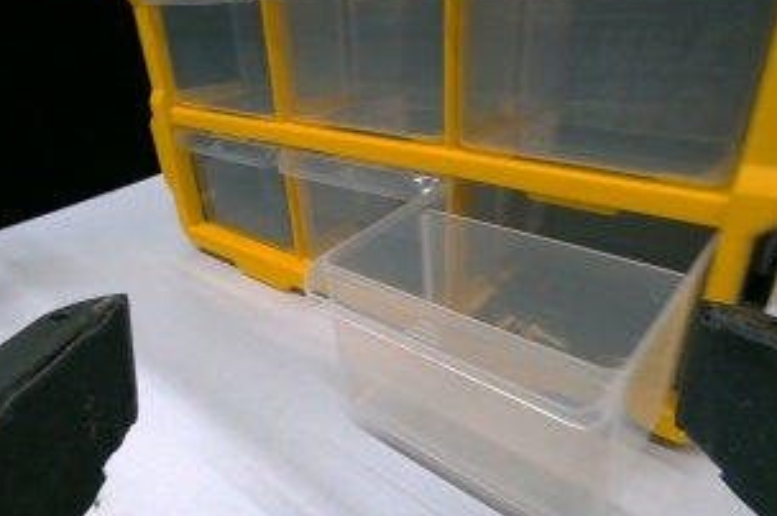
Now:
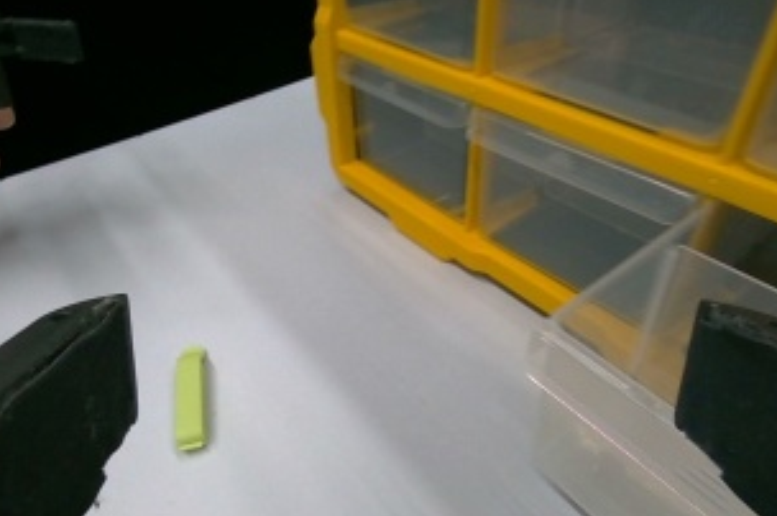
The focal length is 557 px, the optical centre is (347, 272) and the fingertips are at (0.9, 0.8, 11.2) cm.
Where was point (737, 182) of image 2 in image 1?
[459, 160]
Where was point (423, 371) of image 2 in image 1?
[265, 374]
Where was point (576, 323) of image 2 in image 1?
[349, 264]
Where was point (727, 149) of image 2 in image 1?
[448, 139]
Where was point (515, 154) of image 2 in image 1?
[315, 176]
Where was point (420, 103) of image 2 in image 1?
[241, 153]
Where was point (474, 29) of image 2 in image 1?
[270, 86]
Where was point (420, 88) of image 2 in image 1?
[239, 141]
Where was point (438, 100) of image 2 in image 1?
[254, 148]
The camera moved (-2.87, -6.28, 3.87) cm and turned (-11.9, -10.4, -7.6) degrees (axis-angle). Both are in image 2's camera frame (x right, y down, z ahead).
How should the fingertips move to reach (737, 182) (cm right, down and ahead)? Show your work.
Match in image 1: (459, 160)
Lens distortion: small
Corrected for the turn = (459, 160) rotated by (11.9, 10.4, 7.6) degrees = (605, 47)
Disparity in y = 47 - 182 = -135 px
Pixels from centre = 47 - 272 = -225 px
Depth = (focal length * move down - pixels from centre * move ahead) / disparity = (557 * (-6.28) - (-225) * 3.87) / (-135) = (-3497.96 - (-870.75)) / (-135) = -2627.21 / (-135) = 19.5 cm
Right of the camera ≈ 13.8 cm
Down from the camera ≈ -3.2 cm
Offset = (right, down, depth) - fingertips = (13.8, -3.2, 19.5) - (0.9, 0.8, 11.2) = (12.9, -4.0, 8.3) cm
Would closing now pinch that exact spot? no
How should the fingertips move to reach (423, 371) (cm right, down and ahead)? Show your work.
Match in image 1: (265, 374)
Lens distortion: small
Corrected for the turn = (265, 374) rotated by (11.9, 10.4, 7.6) degrees = (362, 252)
Disparity in y = 252 - 371 = -119 px
Pixels from centre = 252 - 272 = -20 px
Depth = (focal length * move down - pixels from centre * move ahead) / disparity = (557 * (-6.28) - (-20) * 3.87) / (-119) = (-3497.96 - (-77.4)) / (-119) = -3420.56 / (-119) = 28.7 cm
Right of the camera = (x - centre x) * depth / focal length = (423 - 347) * 28.7 / 557 = 3.9 cm
Down from the camera = (y - centre y) * depth / focal length = (371 - 272) * 28.7 / 557 = 5.1 cm
Offset = (right, down, depth) - fingertips = (3.9, 5.1, 28.7) - (0.9, 0.8, 11.2) = (3.0, 4.3, 17.5) cm
Would closing now pinch that exact spot? no
